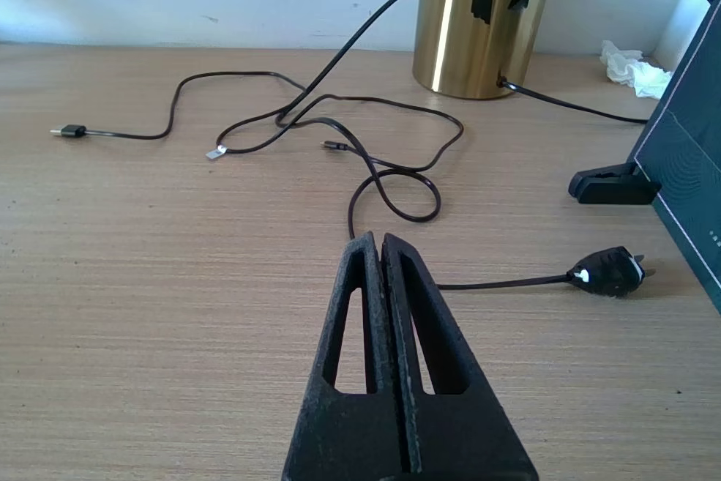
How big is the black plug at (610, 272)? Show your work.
Real size ≈ 4.4 cm
Edge pixels: (584, 290), (637, 255)
Size in pixels = √((637 - 584)² + (290 - 255)²) = 64 px
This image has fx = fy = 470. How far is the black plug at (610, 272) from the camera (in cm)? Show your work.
Depth = focal length · real size / size in pixels = 470 · 4.4 / 64 = 32.3 cm
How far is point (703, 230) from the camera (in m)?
0.328
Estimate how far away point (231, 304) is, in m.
0.308
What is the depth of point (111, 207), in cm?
37.4
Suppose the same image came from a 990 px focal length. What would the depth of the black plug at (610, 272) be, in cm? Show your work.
Depth = focal length · real size / size in pixels = 990 · 4.4 / 64 = 68.1 cm
